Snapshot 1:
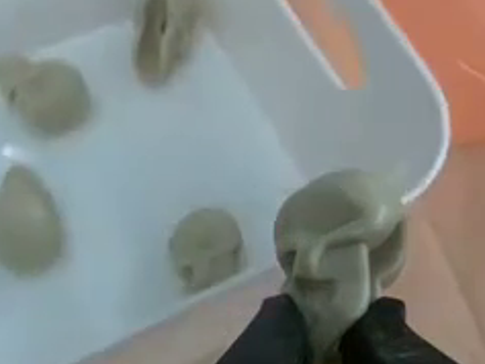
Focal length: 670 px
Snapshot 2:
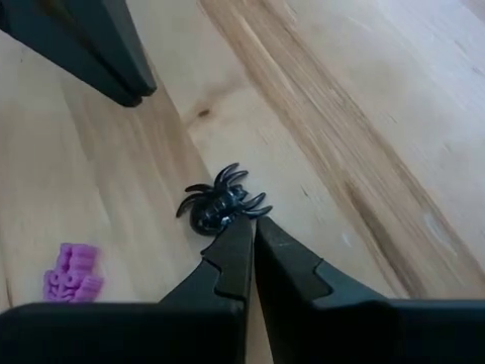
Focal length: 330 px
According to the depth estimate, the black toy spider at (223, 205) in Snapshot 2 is 11 cm from the camera.
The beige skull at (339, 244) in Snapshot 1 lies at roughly 11 cm from the camera.
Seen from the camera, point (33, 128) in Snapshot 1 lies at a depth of 22 cm.
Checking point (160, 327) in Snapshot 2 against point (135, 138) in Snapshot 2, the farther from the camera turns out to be point (135, 138) in Snapshot 2.
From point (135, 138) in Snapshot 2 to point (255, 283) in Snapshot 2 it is 8 cm.
